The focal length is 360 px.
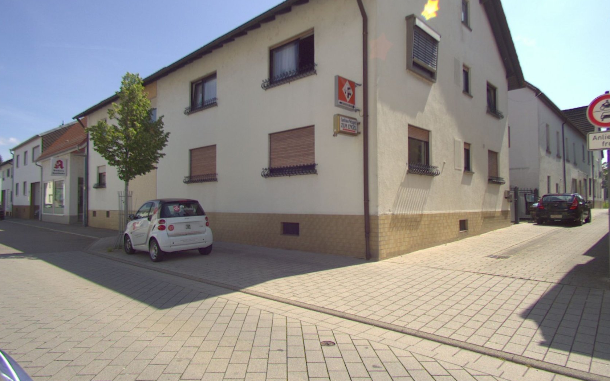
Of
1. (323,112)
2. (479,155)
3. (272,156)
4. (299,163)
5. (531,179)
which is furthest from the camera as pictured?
(531,179)

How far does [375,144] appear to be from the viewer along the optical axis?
880 cm

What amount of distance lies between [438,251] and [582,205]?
36.9 feet

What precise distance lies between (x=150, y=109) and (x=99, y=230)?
34.8ft

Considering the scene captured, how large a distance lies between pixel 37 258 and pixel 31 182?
31.6 metres

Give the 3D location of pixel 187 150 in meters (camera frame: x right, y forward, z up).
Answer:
(-4.80, 14.76, 1.59)

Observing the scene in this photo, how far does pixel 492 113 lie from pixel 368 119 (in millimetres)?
8909

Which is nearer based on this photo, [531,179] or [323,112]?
[323,112]

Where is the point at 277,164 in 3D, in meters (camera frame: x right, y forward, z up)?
(-0.84, 11.25, 0.77)

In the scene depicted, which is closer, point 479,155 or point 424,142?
point 424,142

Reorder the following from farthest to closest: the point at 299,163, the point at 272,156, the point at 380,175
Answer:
1. the point at 272,156
2. the point at 299,163
3. the point at 380,175

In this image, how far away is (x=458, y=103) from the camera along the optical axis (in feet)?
40.8

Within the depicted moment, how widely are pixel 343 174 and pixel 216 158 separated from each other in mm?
6063

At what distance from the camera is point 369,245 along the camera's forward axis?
8.82 metres

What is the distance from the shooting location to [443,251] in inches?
377

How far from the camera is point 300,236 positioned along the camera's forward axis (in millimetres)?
10411

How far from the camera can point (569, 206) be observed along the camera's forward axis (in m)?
16.8

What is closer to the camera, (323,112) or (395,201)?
(395,201)

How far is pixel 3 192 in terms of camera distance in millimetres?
48458

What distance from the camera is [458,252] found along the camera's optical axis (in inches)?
364

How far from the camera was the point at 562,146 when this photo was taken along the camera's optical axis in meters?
25.9

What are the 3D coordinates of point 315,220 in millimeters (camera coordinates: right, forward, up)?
(296, 10053, -821)

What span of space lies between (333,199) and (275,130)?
3081 millimetres
